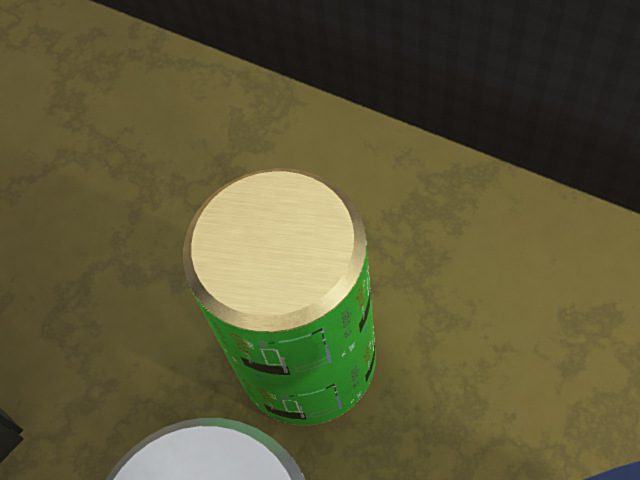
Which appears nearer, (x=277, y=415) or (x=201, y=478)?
(x=201, y=478)

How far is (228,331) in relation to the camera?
0.29m

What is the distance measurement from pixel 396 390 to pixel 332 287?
12.4 cm

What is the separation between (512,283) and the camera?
0.41 meters

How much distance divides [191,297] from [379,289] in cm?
9.6

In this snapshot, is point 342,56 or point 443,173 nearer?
point 443,173

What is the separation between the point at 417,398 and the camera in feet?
1.25

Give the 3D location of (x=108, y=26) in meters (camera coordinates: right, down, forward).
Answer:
(-0.133, -0.134, 0.513)

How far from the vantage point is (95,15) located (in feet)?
1.70

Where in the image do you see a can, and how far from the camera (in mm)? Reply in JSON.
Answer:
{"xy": [286, 291], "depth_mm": 278}

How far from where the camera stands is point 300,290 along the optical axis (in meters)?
0.28

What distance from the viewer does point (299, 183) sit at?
0.30m

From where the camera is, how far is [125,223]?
44.2cm

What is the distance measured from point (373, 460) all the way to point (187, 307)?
12.1cm

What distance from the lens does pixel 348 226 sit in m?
0.29

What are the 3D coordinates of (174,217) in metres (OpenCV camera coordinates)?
(-0.079, -0.012, 0.441)

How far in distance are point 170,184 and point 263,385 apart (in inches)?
6.33
